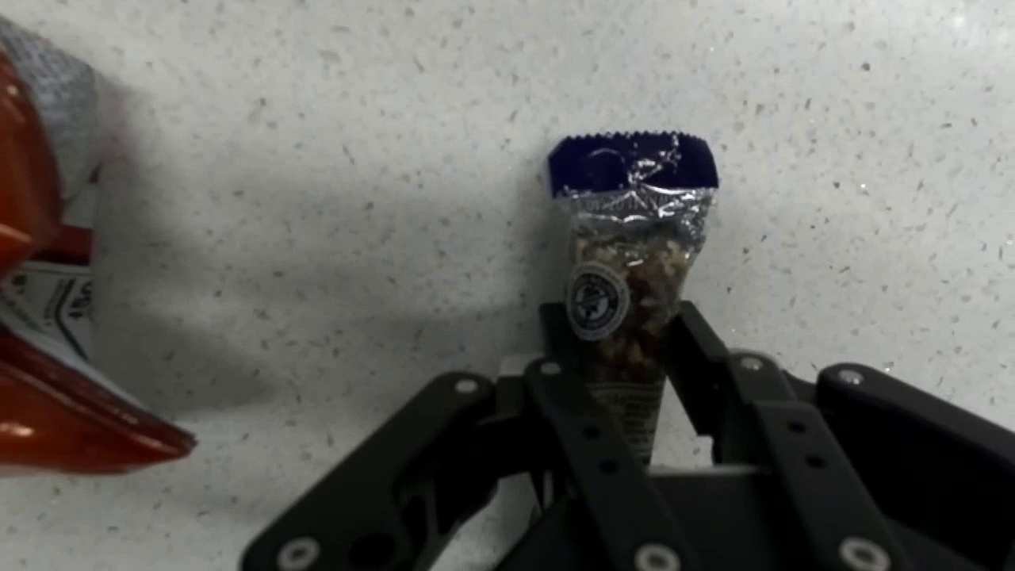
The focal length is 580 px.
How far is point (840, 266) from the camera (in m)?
0.175
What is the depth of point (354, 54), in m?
0.147
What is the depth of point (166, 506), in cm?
18.5
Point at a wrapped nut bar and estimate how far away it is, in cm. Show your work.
Pixel: (633, 310)
Endpoints: (628, 132), (657, 419)
Size in pixels = sqrt((657 - 628)**2 + (419 - 132)**2) = 288 px
Physical size ~ 7.6 cm
Distance = focal length * physical size / size in pixels = 580 * 7.6 / 288 = 15.3 cm
